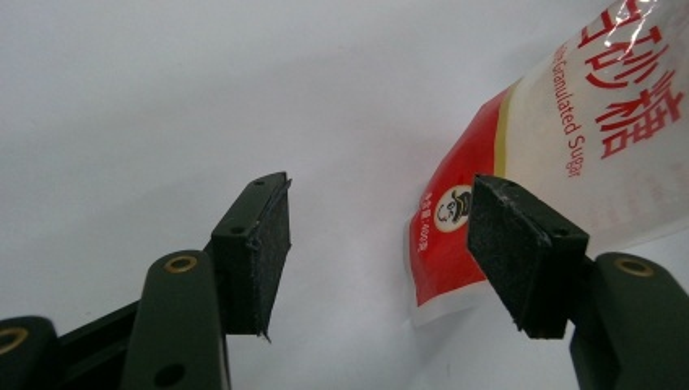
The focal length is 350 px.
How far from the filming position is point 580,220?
10.0 cm

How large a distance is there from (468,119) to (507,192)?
0.166 meters

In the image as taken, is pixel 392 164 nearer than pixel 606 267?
No

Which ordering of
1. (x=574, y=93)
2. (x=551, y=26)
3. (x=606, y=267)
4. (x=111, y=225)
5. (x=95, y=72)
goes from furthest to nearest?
1. (x=551, y=26)
2. (x=95, y=72)
3. (x=111, y=225)
4. (x=574, y=93)
5. (x=606, y=267)

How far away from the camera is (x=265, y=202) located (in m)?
0.088

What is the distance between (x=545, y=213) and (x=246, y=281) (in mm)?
66

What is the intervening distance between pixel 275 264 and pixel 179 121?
0.120m

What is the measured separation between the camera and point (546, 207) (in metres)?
0.080

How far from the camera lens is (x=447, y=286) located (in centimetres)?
13.0

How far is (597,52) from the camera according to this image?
0.122m

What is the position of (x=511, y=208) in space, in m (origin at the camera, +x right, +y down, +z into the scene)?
(0.038, 0.003, 0.080)

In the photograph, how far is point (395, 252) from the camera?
0.582 ft

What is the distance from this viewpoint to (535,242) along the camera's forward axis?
7.1 cm

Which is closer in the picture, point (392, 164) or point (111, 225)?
point (111, 225)

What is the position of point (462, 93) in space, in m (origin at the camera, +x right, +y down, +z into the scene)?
(0.084, -0.072, 0.250)

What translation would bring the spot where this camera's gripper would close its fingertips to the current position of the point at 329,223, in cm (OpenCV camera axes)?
(-1.8, 1.2, 6.2)

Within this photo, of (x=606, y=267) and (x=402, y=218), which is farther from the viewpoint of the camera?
(x=402, y=218)

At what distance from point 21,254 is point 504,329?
0.212 meters

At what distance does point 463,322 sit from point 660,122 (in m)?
0.118

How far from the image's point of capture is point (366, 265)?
17.0 cm

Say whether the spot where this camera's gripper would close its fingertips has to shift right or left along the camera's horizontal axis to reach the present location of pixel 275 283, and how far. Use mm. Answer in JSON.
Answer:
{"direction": "left", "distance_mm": 27}

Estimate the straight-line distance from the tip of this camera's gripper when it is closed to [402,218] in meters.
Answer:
0.080

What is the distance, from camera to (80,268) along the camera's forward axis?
13.5cm

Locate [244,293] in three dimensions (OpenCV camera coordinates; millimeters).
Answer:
(-21, 21, 75)

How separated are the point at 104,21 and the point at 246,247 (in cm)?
18.9

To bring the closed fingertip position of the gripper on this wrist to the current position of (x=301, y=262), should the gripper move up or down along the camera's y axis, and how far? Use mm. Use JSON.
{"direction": "down", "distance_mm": 29}

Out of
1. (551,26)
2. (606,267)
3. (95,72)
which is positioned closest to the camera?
(606,267)
